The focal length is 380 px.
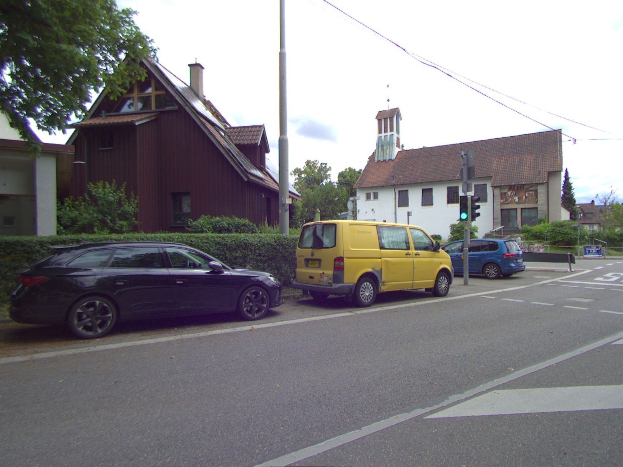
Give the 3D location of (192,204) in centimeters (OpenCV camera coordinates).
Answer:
(-499, -116, 1598)

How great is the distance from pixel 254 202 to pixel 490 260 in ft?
33.3

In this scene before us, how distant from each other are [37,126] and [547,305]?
1168 cm

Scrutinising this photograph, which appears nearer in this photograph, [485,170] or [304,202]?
[304,202]

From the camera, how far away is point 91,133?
15316 mm

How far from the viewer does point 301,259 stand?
9.31m

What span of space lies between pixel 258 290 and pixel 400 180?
4717 centimetres

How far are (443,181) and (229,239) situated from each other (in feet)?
148

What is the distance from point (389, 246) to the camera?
9.39 meters

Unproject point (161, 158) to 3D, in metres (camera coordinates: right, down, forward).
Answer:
(-6.40, -3.07, 16.26)

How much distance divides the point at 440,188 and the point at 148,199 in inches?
1645

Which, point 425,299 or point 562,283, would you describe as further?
point 562,283

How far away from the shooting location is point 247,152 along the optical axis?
1868 cm

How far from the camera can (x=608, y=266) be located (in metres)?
18.5

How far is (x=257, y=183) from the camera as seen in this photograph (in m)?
17.0

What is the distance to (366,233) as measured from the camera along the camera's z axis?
356 inches

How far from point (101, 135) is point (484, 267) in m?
16.5

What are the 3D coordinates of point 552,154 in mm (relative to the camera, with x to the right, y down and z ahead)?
(27756, -8722, 44580)

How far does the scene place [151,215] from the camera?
16.0 m

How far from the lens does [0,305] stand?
7.13 meters

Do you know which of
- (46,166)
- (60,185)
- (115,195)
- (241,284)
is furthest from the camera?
(60,185)

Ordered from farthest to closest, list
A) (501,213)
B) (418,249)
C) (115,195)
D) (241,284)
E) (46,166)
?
(501,213)
(115,195)
(46,166)
(418,249)
(241,284)
